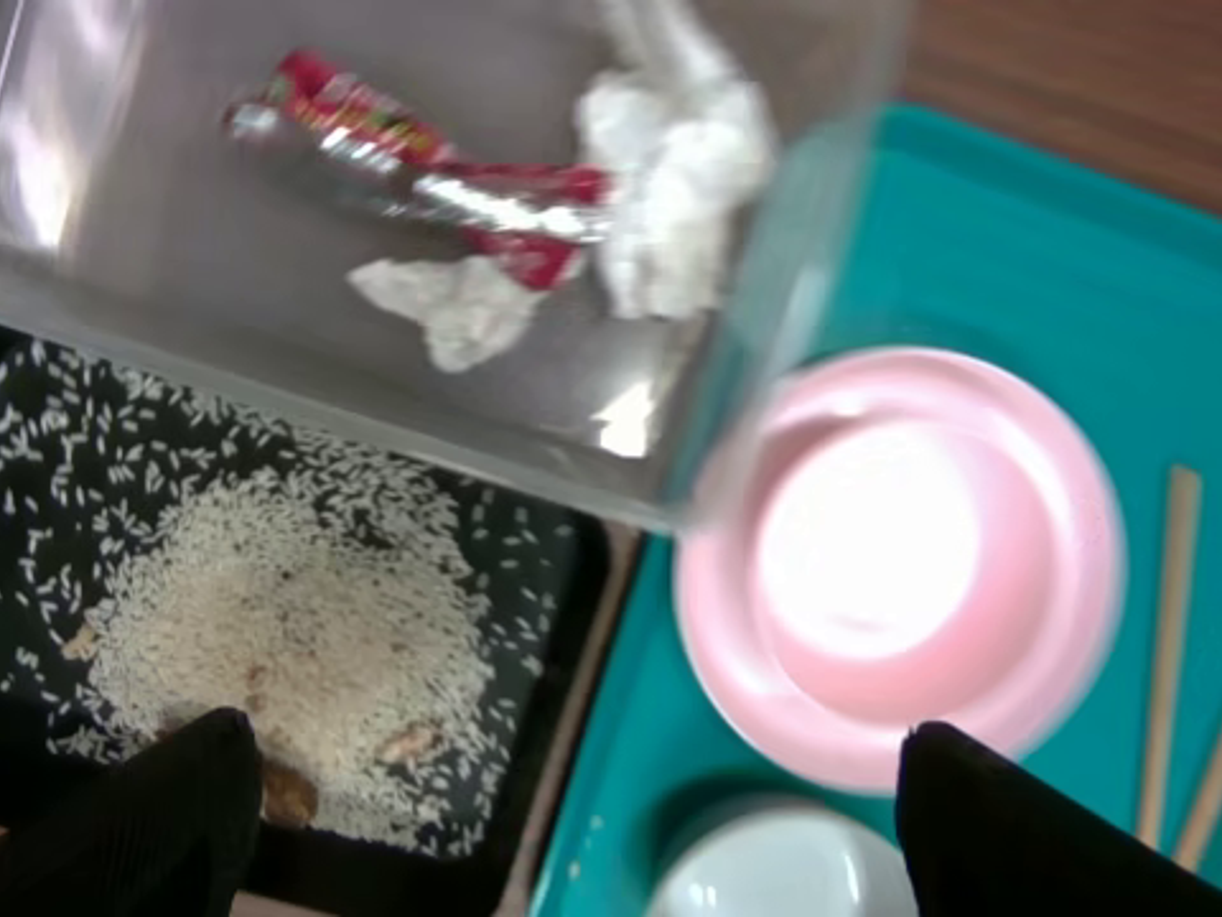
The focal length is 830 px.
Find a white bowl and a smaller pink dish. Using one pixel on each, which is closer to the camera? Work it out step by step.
White bowl: at (787, 862), depth ~ 36.5 cm
Smaller pink dish: at (899, 582), depth ~ 33.0 cm
Depths: 33.0 < 36.5
Answer: smaller pink dish
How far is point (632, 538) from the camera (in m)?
0.36
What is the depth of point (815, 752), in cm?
34.8
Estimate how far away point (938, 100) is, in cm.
34.6
